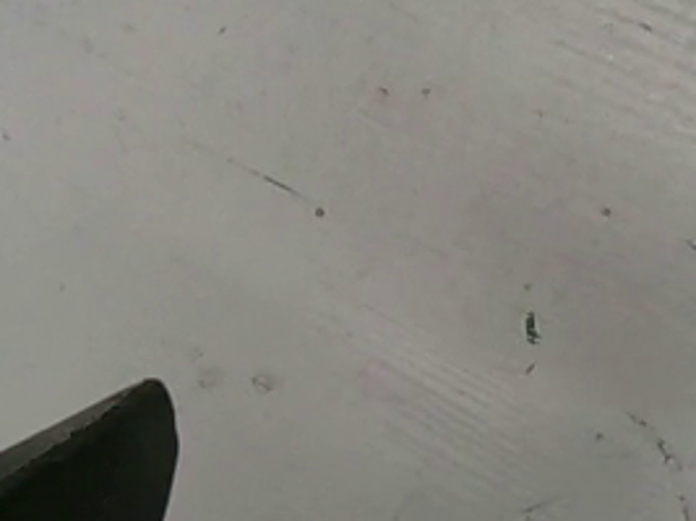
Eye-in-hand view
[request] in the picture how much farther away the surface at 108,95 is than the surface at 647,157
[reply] Roughly 4.0 cm farther from the camera.
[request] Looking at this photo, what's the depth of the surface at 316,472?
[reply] 27.5 cm from the camera.
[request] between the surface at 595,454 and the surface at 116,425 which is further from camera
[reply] It's the surface at 595,454.
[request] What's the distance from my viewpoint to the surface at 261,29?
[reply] It's about 26.6 cm away.
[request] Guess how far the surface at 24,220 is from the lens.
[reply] The depth is 29.2 cm.
